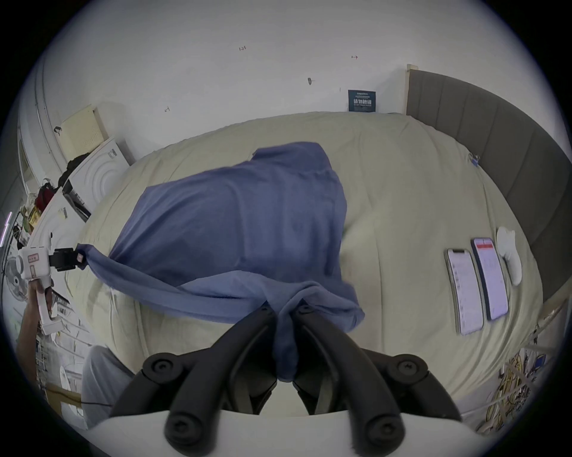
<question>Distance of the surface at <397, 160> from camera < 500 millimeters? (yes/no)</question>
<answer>yes</answer>
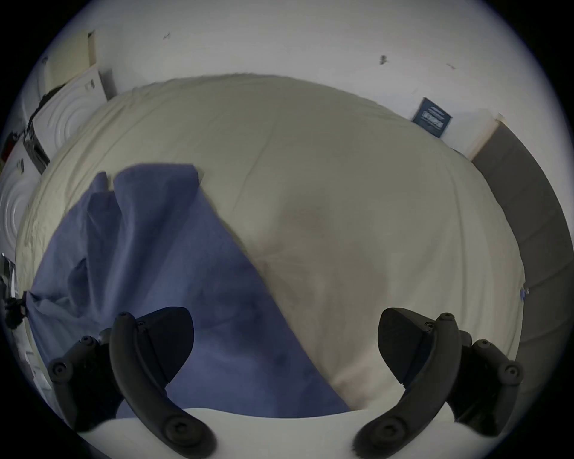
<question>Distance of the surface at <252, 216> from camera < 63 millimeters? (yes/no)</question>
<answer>no</answer>
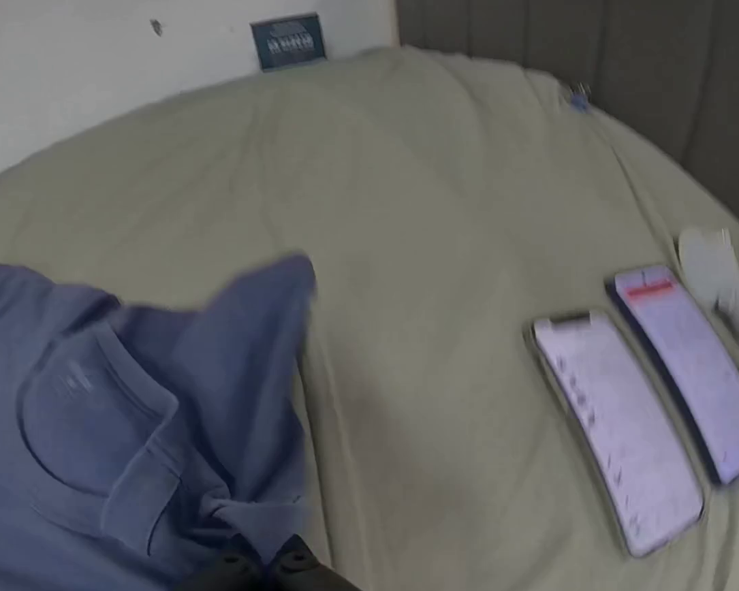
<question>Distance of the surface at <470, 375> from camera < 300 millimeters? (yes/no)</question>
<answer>yes</answer>
